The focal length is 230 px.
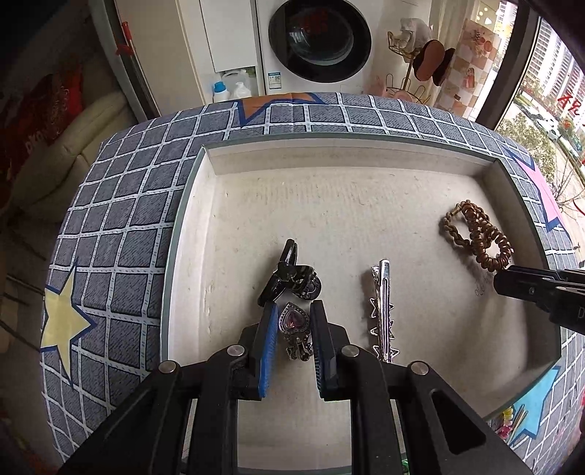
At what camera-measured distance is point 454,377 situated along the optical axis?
0.341 feet

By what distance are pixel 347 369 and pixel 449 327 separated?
98 millimetres

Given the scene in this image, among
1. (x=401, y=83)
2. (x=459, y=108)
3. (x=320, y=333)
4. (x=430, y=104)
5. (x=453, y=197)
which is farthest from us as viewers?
(x=401, y=83)

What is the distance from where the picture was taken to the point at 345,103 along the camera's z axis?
0.227 m

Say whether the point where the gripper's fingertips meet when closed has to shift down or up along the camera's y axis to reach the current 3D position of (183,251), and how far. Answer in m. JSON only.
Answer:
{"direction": "up", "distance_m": 0.034}

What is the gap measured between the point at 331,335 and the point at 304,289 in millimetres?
39

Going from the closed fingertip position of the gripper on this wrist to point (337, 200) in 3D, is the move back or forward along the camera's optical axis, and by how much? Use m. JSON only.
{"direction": "forward", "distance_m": 0.031}

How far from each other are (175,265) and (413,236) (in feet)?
0.515

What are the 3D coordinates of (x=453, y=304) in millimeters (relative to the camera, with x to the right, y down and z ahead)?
(109, 38, 124)

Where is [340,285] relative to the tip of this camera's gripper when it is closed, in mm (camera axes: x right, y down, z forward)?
(28, -13, 4)

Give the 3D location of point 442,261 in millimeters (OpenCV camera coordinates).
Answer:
(107, 8, 138)

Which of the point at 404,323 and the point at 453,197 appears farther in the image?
the point at 453,197

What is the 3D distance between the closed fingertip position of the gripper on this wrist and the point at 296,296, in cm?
0.7

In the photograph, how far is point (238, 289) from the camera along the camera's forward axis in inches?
5.38

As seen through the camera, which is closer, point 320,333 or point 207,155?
point 320,333

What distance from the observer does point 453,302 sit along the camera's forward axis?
0.125 meters

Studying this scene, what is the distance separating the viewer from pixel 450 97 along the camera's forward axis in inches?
23.44

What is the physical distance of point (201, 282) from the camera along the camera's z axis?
13.9cm

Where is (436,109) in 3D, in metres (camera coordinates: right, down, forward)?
(0.200, -0.199, 0.227)

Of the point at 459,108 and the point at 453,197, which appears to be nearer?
the point at 453,197

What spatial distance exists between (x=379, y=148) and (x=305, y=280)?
0.404 feet

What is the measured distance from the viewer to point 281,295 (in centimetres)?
13.3

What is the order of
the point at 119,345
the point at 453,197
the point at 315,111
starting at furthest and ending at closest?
the point at 315,111 > the point at 453,197 > the point at 119,345

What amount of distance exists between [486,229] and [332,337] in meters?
0.158

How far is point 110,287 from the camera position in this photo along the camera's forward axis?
5.51 inches

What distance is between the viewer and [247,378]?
6.6 cm

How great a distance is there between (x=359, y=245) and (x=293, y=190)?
0.064m
